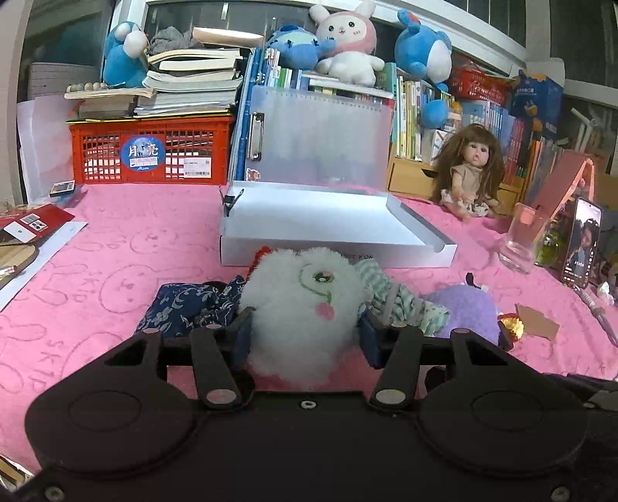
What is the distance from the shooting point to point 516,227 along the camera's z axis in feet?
1.348

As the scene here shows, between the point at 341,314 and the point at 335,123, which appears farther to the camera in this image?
the point at 335,123

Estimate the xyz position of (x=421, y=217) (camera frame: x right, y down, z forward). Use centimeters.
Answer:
(18.3, -4.2, 43.8)

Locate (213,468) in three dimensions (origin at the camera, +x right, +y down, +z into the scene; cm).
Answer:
(-1.7, 4.0, 3.8)

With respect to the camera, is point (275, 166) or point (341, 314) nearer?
point (341, 314)

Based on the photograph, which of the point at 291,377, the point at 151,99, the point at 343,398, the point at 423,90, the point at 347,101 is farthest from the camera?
the point at 423,90

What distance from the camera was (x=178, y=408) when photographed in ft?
0.169

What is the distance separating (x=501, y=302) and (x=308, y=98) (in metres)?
0.517

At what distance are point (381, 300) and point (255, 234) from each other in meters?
0.213

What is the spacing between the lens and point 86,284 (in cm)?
22.5

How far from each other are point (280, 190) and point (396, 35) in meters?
0.662

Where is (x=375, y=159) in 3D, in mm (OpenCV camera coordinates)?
(154, -193, 629)

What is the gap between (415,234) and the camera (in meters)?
0.449

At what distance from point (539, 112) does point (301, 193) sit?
2.751 ft

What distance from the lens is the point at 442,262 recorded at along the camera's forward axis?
0.355 meters

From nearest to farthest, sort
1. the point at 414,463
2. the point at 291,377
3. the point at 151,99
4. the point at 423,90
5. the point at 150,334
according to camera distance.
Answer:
1. the point at 414,463
2. the point at 150,334
3. the point at 291,377
4. the point at 151,99
5. the point at 423,90

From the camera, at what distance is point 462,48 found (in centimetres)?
69.3

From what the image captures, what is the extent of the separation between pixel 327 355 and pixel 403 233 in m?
0.353

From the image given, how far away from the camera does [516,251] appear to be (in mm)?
392

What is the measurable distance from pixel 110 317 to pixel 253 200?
32.3cm

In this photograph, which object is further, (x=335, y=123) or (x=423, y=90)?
(x=423, y=90)

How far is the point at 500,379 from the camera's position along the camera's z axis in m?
0.057

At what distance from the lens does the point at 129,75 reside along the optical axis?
18.23 inches
